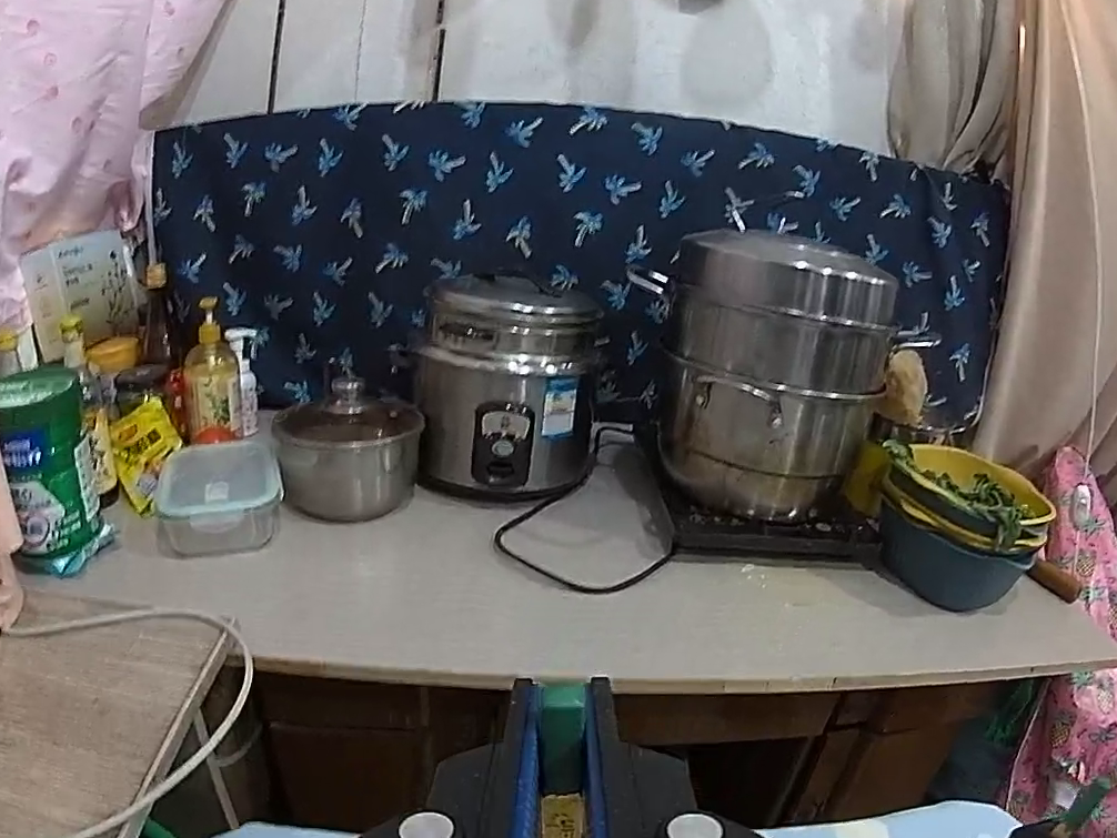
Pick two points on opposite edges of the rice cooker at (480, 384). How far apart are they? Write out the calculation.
Physical span ≈ 22.2 cm
Edge pixels: (416, 383), (593, 388)
Apparent span = sqrt((593 - 416)^2 + (388 - 383)^2) = 177 px
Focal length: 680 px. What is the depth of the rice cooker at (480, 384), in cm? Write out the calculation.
Depth = focal length * physical span / apparent span = 680 * 22.2 / 177 = 85.3 cm
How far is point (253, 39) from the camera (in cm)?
86.8
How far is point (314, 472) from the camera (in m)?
0.762
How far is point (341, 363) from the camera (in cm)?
109.0
